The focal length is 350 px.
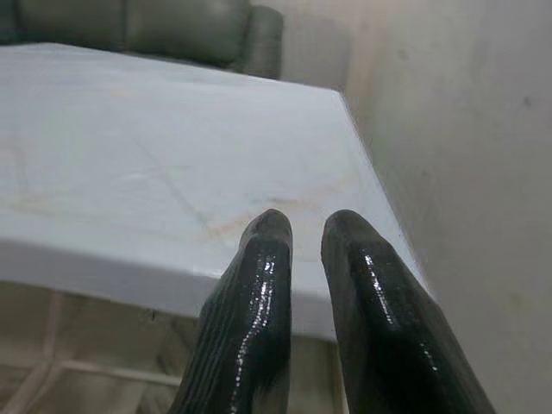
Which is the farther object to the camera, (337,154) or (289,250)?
(337,154)

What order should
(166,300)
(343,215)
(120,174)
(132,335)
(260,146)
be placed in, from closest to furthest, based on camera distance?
1. (343,215)
2. (166,300)
3. (120,174)
4. (260,146)
5. (132,335)

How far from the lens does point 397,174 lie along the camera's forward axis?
894mm

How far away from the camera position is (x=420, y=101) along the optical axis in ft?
2.75

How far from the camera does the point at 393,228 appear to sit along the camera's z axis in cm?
32.3

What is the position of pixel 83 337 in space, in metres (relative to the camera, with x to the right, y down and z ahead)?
(-0.456, 0.318, 0.823)

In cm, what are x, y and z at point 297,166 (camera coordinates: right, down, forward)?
(2.5, -4.2, 41.1)

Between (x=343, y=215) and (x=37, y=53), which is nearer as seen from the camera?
(x=343, y=215)

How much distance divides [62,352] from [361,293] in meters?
1.00

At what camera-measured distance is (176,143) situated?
410 millimetres

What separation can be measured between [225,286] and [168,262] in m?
0.17

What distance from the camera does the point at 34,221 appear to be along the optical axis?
0.24m

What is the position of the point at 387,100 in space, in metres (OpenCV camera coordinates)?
(0.324, -0.299, 1.016)

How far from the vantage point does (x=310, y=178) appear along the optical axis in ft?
1.28

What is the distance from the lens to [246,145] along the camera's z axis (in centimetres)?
44.7

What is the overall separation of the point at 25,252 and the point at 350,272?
23.6cm

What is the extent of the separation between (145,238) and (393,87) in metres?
0.92

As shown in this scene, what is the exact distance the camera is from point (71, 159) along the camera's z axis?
0.34m

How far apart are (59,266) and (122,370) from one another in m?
0.77

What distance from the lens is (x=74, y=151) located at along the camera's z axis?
356mm

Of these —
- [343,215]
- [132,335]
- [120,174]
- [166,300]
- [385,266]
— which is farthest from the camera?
[132,335]

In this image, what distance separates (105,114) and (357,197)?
1.133 feet

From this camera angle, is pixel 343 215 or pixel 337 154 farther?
pixel 337 154
